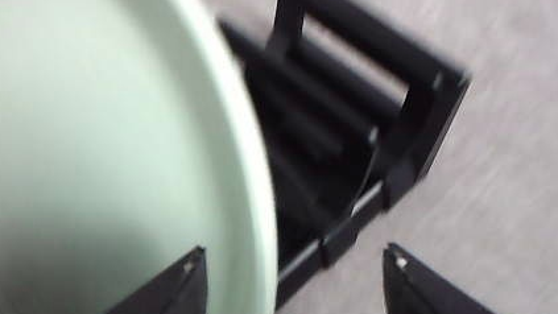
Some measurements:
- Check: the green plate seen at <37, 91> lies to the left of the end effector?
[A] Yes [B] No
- A
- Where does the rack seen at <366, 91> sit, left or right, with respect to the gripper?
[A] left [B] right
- B
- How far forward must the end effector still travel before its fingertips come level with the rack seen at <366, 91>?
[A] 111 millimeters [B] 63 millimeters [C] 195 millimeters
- C
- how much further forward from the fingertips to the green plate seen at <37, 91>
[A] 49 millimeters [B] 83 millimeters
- B
